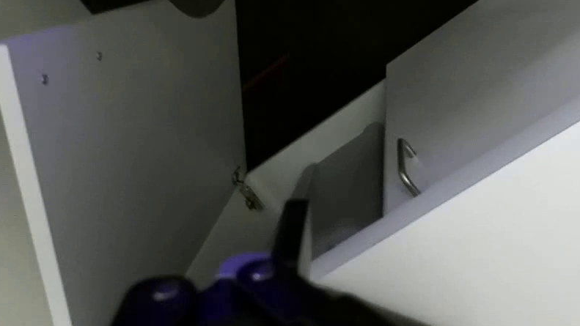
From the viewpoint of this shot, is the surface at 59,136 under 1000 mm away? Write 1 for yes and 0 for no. 1
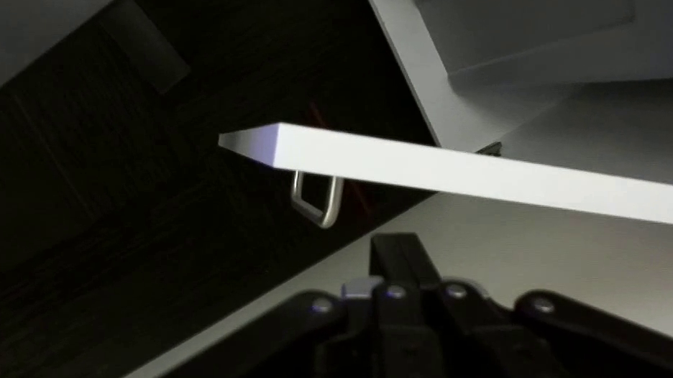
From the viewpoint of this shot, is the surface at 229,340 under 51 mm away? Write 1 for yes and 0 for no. 0
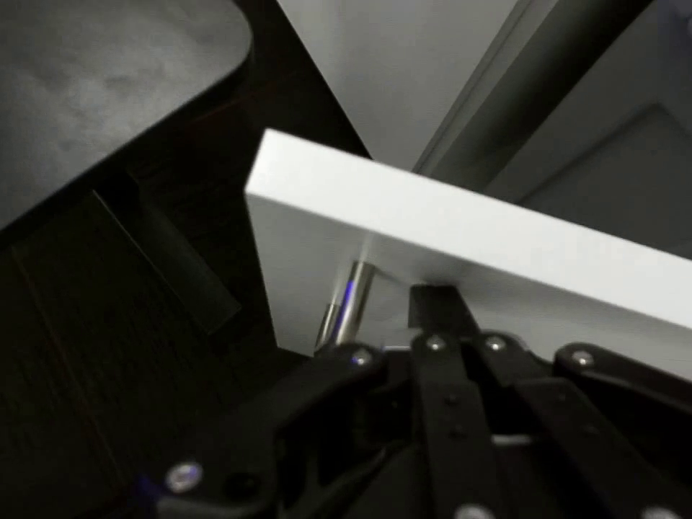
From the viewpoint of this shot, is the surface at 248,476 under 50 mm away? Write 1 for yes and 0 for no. 0
